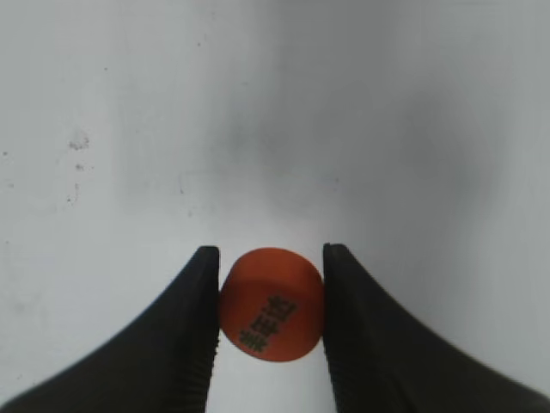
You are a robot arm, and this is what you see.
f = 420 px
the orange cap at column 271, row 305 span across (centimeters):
3
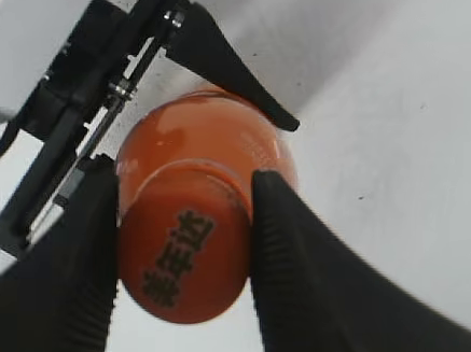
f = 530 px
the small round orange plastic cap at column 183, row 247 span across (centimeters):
3
